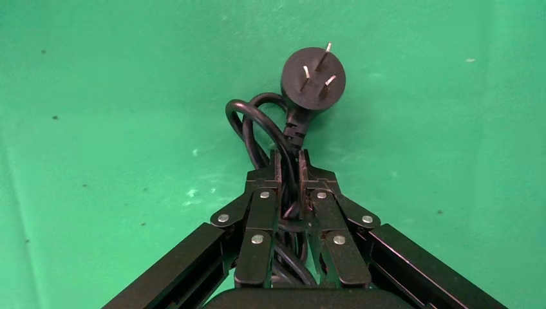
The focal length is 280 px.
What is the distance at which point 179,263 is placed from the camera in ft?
0.29

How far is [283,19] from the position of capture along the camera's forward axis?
0.18 m

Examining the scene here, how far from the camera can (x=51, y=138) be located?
0.20 metres

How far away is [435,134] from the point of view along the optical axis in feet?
0.61

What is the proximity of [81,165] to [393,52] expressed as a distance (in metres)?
0.23

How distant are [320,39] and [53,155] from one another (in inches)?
8.26

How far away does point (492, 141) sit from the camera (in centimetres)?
18.5

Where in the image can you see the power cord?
(248, 131)

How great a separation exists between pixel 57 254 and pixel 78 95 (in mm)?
132

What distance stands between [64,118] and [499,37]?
29.6 cm

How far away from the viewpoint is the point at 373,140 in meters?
0.19

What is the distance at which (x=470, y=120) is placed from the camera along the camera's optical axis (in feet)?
0.60

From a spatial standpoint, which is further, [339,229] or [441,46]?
[441,46]

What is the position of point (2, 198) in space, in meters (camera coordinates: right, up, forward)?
(-0.212, -0.032, 0.218)

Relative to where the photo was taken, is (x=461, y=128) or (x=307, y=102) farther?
(x=461, y=128)

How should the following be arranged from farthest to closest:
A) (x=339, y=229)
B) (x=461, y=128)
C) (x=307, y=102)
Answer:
1. (x=461, y=128)
2. (x=307, y=102)
3. (x=339, y=229)

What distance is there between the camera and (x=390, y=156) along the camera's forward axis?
0.19 meters

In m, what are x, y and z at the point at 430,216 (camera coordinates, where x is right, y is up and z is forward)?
(0.112, -0.042, 0.199)
